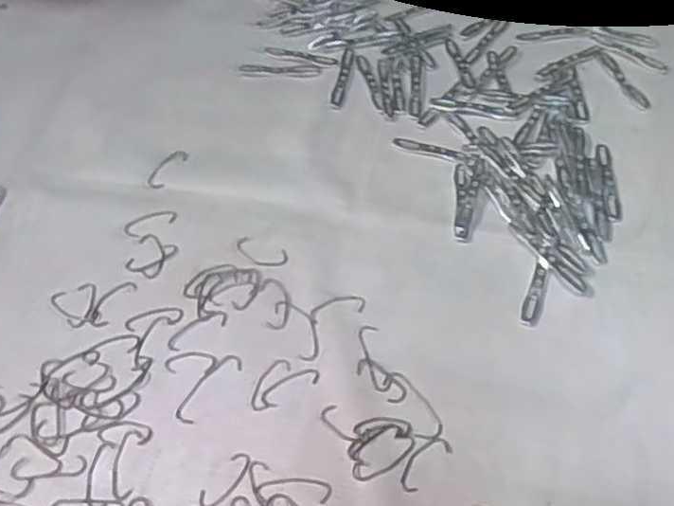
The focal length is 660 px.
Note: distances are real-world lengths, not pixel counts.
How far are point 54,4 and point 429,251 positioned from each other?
1.545 ft

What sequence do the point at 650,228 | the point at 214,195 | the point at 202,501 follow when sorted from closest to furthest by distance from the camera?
the point at 202,501, the point at 650,228, the point at 214,195

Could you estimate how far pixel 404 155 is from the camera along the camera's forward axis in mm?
506

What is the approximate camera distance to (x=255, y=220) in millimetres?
484

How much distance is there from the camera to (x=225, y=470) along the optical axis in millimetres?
377

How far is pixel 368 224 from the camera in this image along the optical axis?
474 millimetres

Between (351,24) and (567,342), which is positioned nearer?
(567,342)

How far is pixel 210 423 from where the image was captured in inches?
15.64

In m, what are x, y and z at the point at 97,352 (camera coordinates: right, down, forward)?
(-0.154, 0.064, 0.432)

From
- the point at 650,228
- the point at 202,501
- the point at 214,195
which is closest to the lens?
the point at 202,501

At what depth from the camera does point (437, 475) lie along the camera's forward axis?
367mm

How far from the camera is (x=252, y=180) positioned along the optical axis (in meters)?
0.507

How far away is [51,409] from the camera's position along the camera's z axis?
16.21 inches

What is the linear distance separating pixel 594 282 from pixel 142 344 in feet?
0.971

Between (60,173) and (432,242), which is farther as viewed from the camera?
(60,173)

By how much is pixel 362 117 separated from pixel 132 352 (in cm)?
25.5

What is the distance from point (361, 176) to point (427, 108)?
0.285 ft

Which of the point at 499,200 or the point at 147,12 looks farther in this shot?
the point at 147,12

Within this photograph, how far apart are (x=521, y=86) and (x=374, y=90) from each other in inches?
4.72

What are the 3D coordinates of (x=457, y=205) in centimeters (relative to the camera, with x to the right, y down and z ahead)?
(8.6, -3.4, 47.1)

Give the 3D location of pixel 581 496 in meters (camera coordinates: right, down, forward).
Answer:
(0.133, 0.132, 0.355)

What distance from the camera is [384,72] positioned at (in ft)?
1.840

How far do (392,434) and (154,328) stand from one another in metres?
0.171
